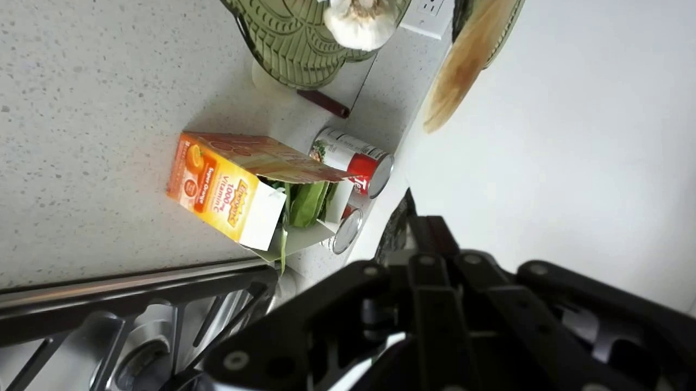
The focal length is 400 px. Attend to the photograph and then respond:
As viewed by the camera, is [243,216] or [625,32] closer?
[243,216]

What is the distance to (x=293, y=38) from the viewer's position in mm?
288

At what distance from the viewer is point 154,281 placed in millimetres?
422

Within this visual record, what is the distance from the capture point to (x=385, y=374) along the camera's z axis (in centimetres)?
8.3

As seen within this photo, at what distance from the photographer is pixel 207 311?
487 mm

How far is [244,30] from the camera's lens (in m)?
0.241

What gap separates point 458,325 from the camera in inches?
3.49

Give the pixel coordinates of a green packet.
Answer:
[393, 239]

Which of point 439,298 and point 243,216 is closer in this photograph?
point 439,298

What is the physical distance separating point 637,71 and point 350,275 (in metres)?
0.592

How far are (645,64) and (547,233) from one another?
0.255 meters

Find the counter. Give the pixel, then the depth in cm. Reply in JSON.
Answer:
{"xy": [82, 136], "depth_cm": 30.1}

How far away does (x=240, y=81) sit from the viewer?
41.3 centimetres

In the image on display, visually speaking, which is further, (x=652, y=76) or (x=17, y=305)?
(x=652, y=76)

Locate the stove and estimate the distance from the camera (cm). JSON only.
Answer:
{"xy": [135, 298], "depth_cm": 38.7}

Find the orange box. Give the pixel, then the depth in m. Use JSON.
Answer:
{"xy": [217, 184], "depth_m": 0.361}

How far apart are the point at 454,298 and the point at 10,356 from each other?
13.91 inches

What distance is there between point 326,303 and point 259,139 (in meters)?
0.384

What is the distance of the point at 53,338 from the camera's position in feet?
1.039

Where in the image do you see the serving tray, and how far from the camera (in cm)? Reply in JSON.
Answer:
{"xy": [296, 60], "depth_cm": 30.2}

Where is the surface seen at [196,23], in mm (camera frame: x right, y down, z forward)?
(-132, -148, 341)

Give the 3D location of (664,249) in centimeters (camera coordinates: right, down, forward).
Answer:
(41.0, 6.9, 52.3)
